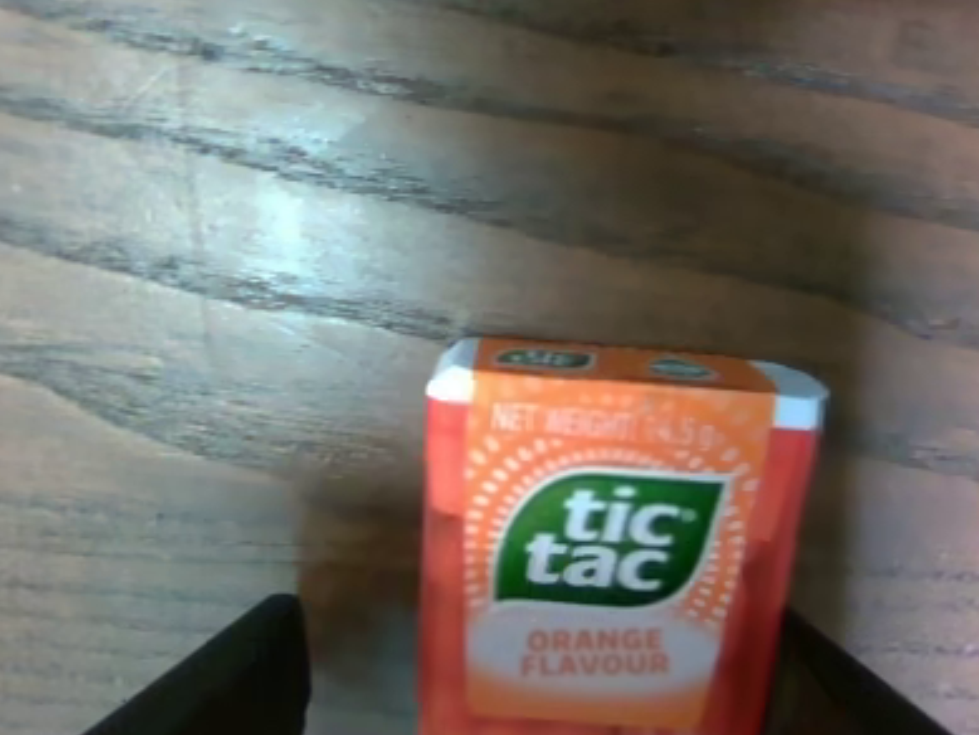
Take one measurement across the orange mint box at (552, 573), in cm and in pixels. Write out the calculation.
Actual size ≈ 3.7 cm
Edge pixels: (423, 568), (786, 583)
Size in pixels = √((786 - 423)² + (583 - 568)²) = 363 px
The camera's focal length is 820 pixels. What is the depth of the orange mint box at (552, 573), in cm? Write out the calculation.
Depth = focal length · actual size / size in pixels = 820 · 3.7 / 363 = 8.4 cm
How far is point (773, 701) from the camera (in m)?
0.075
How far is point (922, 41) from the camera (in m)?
0.084
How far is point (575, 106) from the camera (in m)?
0.086
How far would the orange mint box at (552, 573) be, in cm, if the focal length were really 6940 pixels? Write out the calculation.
Depth = focal length · actual size / size in pixels = 6940 · 3.7 / 363 = 70.7 cm
